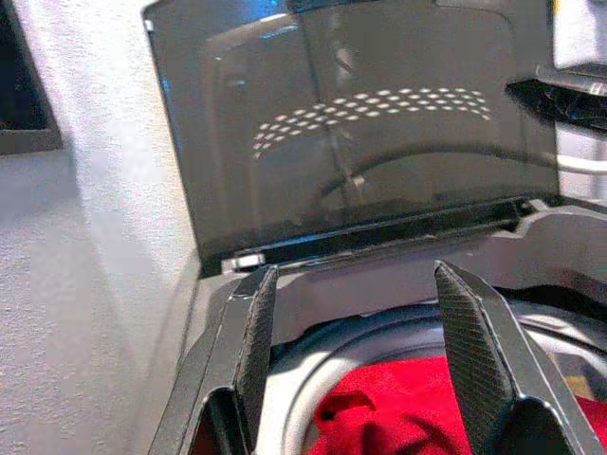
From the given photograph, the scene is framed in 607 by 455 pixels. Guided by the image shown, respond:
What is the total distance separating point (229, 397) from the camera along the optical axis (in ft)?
0.226

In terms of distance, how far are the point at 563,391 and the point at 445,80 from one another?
0.430 metres

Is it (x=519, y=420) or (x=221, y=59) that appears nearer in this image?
(x=519, y=420)

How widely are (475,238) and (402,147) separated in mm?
134

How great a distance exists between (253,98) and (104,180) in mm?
314

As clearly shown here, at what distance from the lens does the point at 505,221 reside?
0.445 meters

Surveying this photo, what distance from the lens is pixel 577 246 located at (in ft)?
1.388

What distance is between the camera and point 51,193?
491 millimetres

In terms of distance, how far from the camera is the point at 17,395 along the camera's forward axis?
35.6 centimetres

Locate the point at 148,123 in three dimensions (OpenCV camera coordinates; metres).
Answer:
(-0.234, -0.153, 0.578)

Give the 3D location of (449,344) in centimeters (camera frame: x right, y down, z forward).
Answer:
(3.9, 3.2, 10.3)

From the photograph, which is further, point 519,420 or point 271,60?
point 271,60

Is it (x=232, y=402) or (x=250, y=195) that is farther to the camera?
(x=250, y=195)

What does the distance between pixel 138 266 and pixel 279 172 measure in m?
0.340

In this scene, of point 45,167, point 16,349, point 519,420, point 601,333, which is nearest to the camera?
point 519,420

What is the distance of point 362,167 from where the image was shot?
0.448 metres

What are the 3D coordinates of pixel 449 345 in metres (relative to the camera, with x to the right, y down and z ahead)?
(0.039, 0.032, 0.103)

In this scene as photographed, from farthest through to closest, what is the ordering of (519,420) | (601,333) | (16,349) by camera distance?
(601,333), (16,349), (519,420)

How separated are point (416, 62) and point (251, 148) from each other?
20.6 cm

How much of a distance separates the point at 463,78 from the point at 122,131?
0.475 meters

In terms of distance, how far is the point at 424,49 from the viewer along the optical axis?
16.58 inches

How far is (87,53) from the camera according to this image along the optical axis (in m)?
0.540

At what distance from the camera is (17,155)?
1.402 feet
